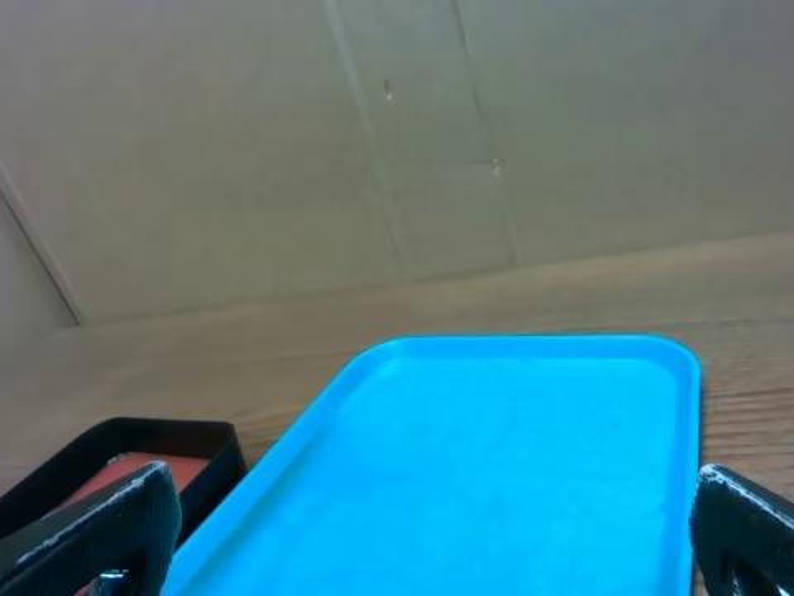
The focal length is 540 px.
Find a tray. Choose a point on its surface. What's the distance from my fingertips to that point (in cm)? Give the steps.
Where the fingertips would meet: at (430, 493), depth ≈ 9.5 cm
Tray: at (482, 469), depth ≈ 35.4 cm
Ahead = object depth - fingertip depth = 35.4 - 9.5 = 25.9 cm
Right of the fingertips ≈ 3.3 cm
Down from the fingertips ≈ 7.9 cm
Distance = √(ahead² + right² + down²) = √(25.9² + 3.3² + 7.9²) = 27.3 cm
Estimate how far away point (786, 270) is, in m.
0.468
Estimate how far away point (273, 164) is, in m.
0.682
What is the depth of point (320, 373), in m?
0.544
